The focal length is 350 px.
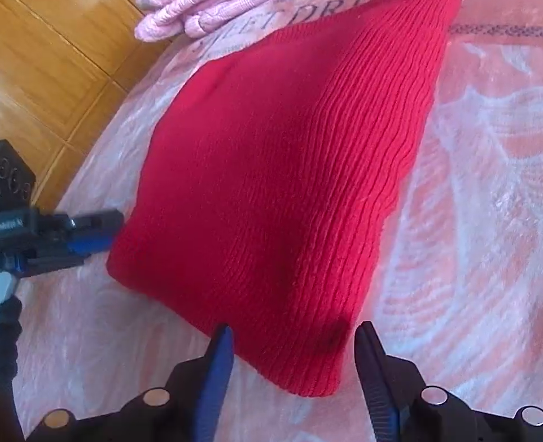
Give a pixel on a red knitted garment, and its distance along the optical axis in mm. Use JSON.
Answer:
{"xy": [293, 173], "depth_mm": 159}

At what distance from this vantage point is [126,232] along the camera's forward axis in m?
0.249

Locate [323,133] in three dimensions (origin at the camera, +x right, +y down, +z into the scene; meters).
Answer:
(0.023, -0.039, 0.150)

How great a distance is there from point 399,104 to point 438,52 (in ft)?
0.196

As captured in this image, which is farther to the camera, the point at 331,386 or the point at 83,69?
the point at 83,69

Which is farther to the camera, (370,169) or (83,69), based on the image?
(83,69)

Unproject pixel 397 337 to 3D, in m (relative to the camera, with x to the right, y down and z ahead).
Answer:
(0.052, 0.048, 0.131)

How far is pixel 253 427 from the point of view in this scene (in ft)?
0.487

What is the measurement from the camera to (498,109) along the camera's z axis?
151 millimetres

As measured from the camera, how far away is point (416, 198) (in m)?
0.158

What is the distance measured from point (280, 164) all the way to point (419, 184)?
0.070 meters

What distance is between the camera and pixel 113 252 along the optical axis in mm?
253

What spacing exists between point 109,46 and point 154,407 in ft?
5.798

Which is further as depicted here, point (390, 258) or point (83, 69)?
point (83, 69)

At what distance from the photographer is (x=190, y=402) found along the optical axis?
0.258 feet

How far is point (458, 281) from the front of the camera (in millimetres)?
127

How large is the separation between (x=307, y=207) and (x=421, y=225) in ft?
0.178

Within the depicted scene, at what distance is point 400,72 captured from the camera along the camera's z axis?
0.513 feet
